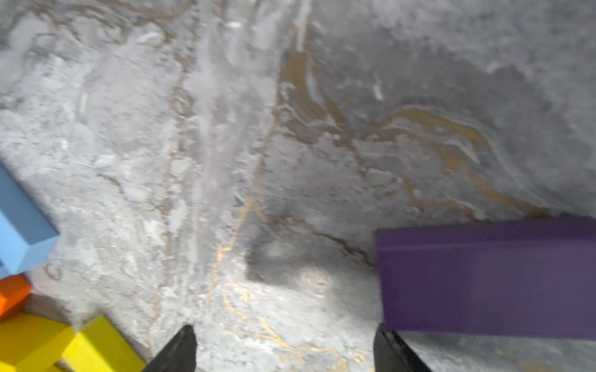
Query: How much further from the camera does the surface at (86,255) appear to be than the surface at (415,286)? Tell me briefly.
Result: by 5.6 centimeters
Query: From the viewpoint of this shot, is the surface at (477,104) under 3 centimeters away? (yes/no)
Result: No
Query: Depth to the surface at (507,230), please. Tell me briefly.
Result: The depth is 7.9 centimeters.
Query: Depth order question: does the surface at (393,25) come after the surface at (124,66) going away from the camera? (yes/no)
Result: No
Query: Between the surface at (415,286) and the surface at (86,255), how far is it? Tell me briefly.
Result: My estimate is 16.6 centimeters.
